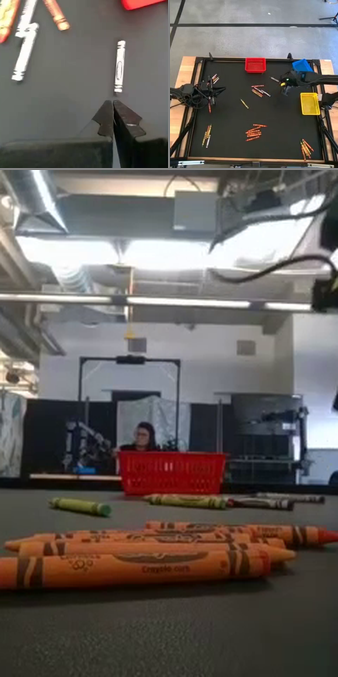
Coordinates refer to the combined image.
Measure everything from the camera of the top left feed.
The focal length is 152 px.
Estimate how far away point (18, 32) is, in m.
0.200
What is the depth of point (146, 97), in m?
0.230
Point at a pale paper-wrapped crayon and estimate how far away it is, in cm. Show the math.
Pixel: (119, 67)
Endpoints: (117, 92), (121, 40)
Span in the image = √((121 − 117)² + (92 − 40)²) = 52 px
True span ≈ 8.2 cm
Depth = focal length × true span ÷ span in the image = 152 × 8.2 ÷ 52 = 24.0 cm
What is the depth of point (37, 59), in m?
0.203
